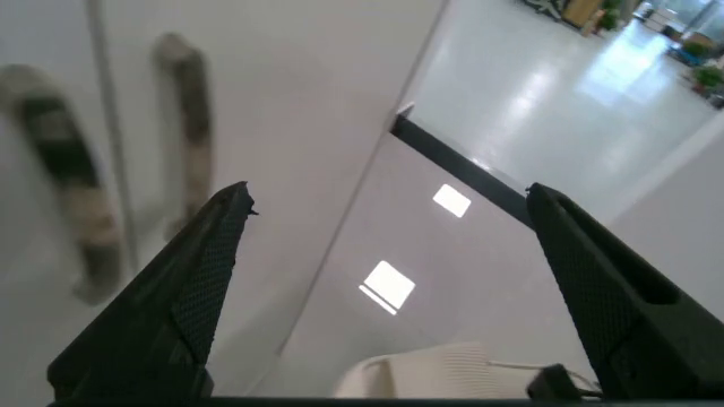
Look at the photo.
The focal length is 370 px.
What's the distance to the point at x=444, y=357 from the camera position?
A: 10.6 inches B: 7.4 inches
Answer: A
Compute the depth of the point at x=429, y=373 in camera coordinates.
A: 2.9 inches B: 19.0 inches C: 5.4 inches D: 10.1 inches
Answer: D
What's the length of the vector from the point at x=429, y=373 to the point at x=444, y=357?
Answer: 0.7 inches.
